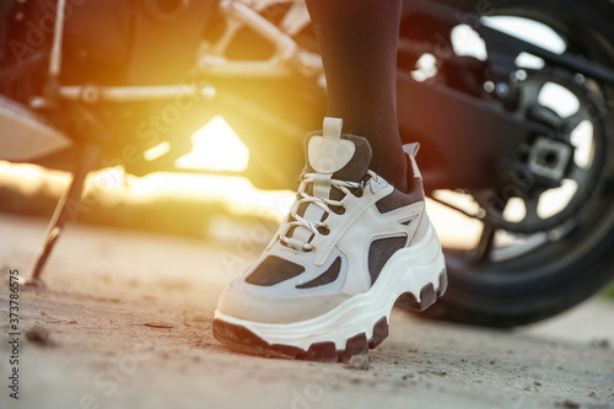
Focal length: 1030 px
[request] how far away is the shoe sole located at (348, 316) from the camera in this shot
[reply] ~88.1 cm
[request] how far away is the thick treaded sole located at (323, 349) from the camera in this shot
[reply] ~86.5 cm
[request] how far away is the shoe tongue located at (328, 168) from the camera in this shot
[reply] ~90.6 cm
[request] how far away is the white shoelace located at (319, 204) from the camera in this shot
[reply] ~90.1 cm
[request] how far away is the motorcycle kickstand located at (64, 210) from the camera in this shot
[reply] ~124.1 cm
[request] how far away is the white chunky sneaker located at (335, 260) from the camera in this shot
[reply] ~89.5 cm
